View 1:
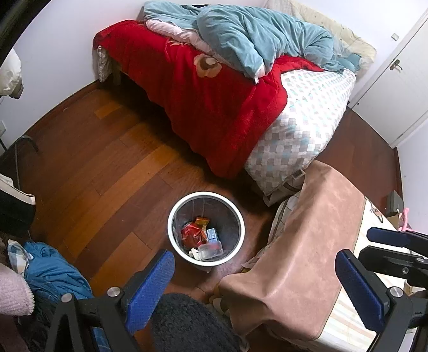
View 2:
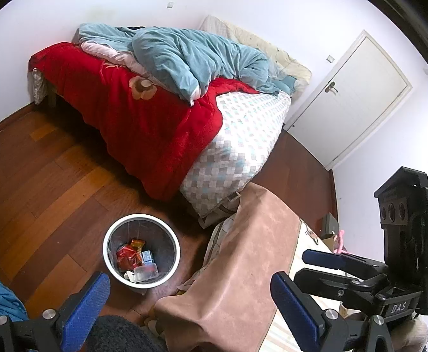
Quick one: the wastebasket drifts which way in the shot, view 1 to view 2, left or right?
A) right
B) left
B) left

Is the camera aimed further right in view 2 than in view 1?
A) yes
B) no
A) yes

